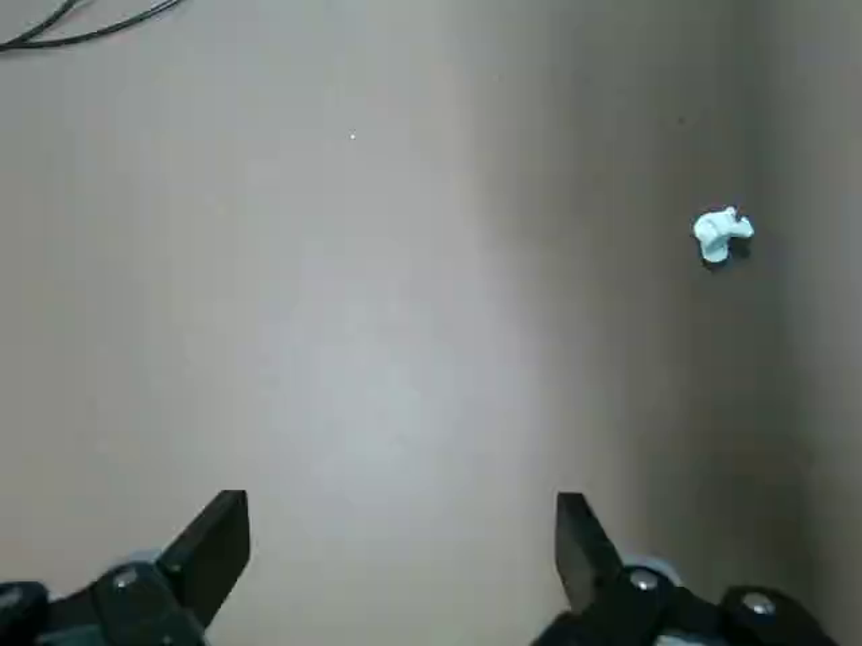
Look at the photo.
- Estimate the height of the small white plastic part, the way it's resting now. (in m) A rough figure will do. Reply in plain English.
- In this pose, the height of the small white plastic part is 0.02 meters.
